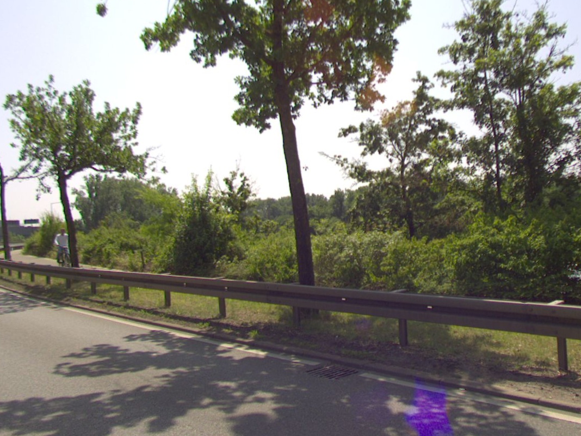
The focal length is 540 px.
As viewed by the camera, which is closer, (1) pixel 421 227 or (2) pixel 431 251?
(2) pixel 431 251

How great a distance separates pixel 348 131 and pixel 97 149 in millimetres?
8051

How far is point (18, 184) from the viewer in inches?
1055

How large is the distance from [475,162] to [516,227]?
2495 mm

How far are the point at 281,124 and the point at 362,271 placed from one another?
4725mm

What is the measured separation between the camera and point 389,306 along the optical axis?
6359 millimetres

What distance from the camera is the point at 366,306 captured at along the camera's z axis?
654 cm

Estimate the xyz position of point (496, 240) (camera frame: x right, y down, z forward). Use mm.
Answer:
(3806, 395, 9679)

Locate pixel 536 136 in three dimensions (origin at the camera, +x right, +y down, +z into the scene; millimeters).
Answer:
(5587, -1794, 11846)

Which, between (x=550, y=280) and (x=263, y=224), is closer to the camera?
(x=550, y=280)

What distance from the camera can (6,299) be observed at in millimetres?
15218

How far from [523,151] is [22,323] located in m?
10.7

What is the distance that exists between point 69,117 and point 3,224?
11.2 m

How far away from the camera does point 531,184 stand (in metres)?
11.5

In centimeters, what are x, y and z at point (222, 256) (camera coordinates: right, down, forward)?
(-215, 120, 1788)

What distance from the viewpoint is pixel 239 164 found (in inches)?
966

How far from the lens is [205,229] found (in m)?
17.7

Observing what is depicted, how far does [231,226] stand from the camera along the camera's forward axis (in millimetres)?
17748

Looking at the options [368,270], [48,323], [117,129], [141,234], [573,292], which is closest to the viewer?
[573,292]

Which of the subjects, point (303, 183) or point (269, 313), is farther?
point (269, 313)

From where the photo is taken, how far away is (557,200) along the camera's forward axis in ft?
36.8

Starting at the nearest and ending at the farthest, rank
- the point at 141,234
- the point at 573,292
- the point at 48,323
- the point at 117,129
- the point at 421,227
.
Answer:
the point at 573,292, the point at 48,323, the point at 117,129, the point at 421,227, the point at 141,234

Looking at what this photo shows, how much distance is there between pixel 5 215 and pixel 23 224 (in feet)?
59.6
